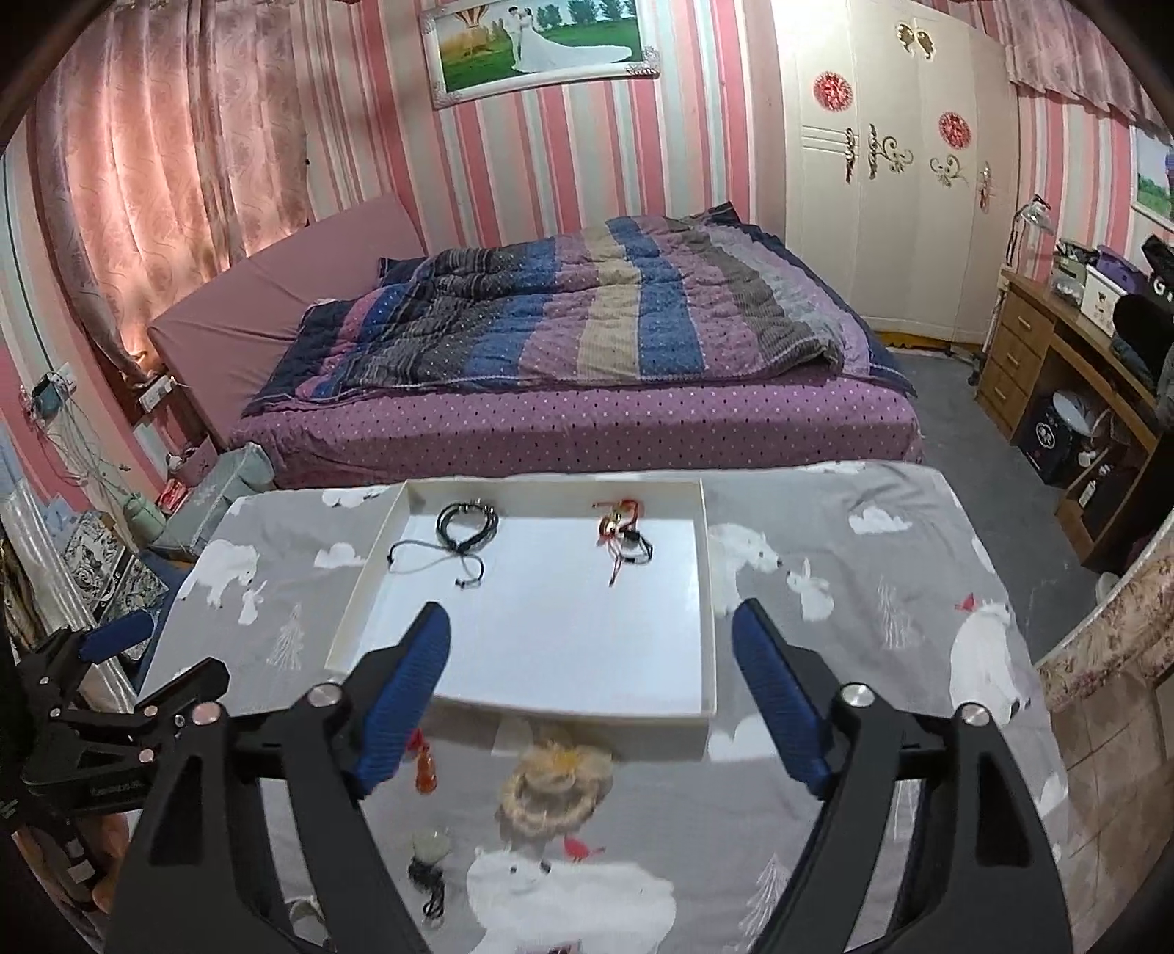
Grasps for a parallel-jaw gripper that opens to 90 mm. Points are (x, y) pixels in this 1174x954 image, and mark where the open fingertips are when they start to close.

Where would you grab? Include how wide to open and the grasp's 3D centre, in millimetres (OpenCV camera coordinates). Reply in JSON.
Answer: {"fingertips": [[519, 741], [593, 812]], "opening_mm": 79, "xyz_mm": [-24, 214, 277]}

